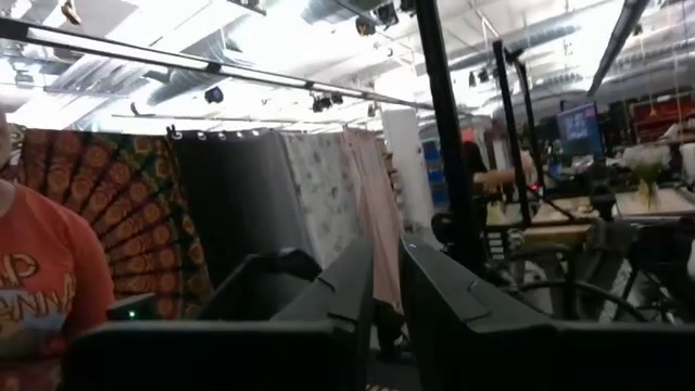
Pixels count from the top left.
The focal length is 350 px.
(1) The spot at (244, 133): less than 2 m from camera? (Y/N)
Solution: N.
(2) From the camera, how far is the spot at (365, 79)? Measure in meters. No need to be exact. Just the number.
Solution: 5.1
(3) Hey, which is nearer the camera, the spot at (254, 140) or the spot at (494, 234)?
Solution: spot at (494, 234)
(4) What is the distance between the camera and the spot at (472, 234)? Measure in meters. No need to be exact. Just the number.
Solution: 0.7
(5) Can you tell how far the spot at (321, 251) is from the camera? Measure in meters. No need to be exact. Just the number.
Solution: 3.1
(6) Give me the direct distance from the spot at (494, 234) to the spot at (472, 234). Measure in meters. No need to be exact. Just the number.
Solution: 1.7
